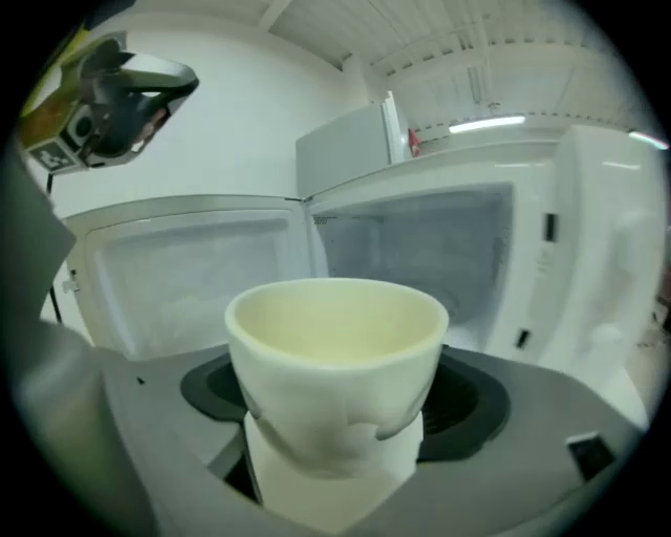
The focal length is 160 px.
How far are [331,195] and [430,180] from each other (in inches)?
5.42

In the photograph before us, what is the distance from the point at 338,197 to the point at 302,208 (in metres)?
0.078

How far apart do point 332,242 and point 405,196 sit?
192mm

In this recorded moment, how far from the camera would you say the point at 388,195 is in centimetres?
16.1

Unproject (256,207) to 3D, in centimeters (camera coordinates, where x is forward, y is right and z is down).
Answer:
(20.3, -11.4, -8.5)

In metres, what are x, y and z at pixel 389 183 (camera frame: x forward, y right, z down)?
(0.155, 0.057, -0.091)

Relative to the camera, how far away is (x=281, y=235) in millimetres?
243

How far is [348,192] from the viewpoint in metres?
0.199

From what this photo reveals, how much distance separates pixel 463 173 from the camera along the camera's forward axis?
0.102 m

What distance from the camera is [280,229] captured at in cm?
24.0

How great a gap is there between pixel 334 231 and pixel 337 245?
0.104 ft

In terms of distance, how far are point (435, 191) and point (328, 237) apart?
0.705ft

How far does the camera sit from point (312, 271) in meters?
0.293

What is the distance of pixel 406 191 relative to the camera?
14.5cm

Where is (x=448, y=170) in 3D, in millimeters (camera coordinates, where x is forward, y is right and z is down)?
(110, 99, -85)

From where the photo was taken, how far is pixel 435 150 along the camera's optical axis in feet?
8.176

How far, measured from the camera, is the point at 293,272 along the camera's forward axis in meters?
0.265
